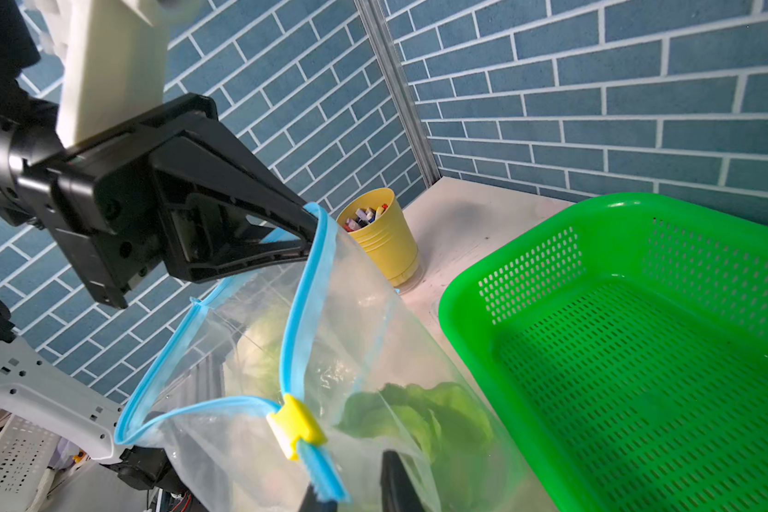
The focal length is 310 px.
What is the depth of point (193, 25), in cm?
55.4
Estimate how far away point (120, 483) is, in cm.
62.8
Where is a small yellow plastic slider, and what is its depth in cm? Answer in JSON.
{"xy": [292, 421], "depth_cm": 8.8}
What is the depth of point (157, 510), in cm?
52.3
